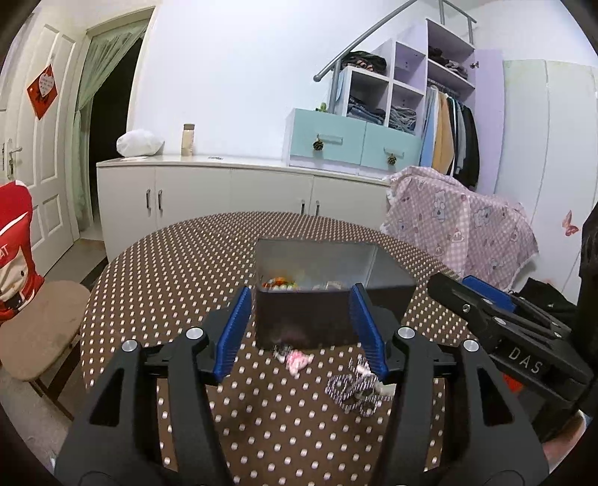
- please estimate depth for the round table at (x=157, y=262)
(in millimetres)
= 269
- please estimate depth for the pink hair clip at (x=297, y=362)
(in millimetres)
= 162
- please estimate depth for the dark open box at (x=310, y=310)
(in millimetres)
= 167
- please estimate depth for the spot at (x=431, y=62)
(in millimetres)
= 957
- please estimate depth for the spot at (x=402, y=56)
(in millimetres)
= 1026
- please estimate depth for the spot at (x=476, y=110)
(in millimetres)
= 1057
